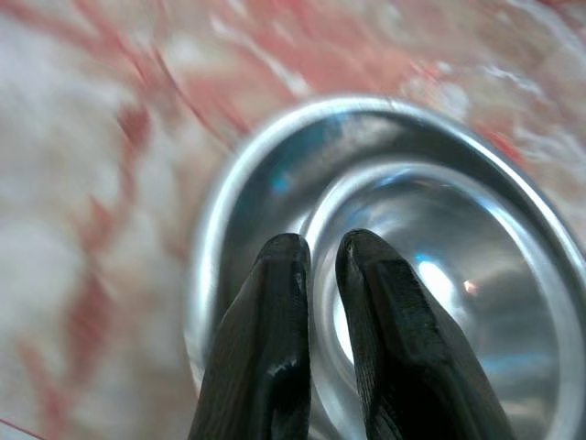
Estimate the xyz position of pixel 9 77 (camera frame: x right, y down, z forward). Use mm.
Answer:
(-113, -56, 147)

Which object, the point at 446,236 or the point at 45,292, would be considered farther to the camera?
the point at 446,236

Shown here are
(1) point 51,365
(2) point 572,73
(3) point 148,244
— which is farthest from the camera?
(2) point 572,73

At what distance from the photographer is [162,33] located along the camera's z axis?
0.186 metres

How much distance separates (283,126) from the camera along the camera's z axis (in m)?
0.152

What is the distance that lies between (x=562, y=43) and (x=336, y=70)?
32.3 cm

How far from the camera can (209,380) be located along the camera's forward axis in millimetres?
61

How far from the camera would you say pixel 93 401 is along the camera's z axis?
10.9 centimetres

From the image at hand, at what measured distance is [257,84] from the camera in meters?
0.194

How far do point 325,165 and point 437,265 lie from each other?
6.9cm

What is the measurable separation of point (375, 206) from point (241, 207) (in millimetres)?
60

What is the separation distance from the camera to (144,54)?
6.93 inches

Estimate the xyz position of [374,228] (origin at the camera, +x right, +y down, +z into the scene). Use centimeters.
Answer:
(3.3, 0.4, 16.0)

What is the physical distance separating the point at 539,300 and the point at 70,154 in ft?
0.649

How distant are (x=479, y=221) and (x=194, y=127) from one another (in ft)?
0.437

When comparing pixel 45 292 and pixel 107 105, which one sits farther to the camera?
pixel 107 105

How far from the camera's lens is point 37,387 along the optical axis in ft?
0.348

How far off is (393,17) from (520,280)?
21.8cm

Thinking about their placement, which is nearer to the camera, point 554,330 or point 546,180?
point 554,330

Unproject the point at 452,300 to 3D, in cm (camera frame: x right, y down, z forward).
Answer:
(7.0, 3.6, 16.7)

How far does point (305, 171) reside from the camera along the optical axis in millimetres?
150

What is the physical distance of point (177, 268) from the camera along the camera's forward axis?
134 mm

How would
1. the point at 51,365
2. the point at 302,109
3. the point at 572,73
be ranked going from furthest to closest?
1. the point at 572,73
2. the point at 302,109
3. the point at 51,365
